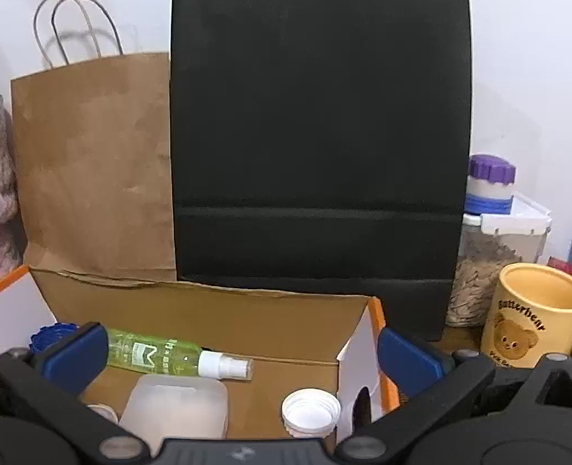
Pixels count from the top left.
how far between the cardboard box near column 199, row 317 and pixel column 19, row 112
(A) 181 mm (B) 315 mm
(B) 315 mm
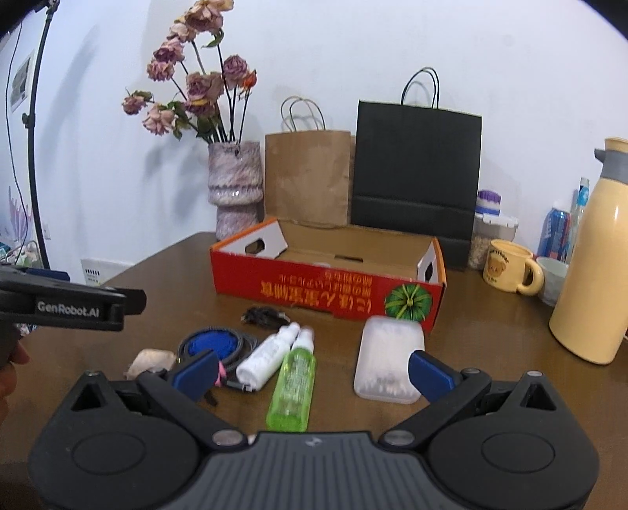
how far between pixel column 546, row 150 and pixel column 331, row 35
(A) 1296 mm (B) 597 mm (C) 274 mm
(B) 597 mm
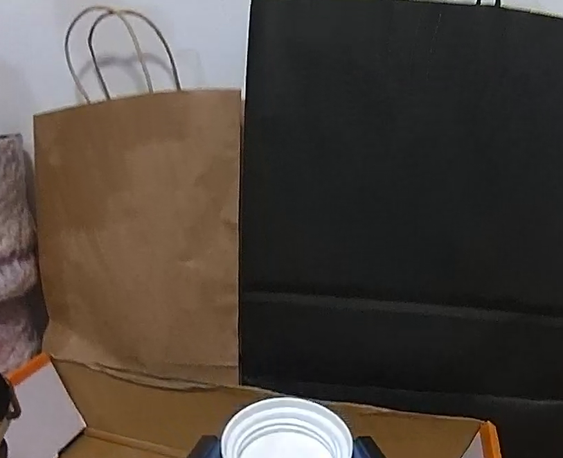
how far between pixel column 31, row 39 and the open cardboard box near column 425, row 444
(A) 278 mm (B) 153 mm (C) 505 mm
(C) 505 mm
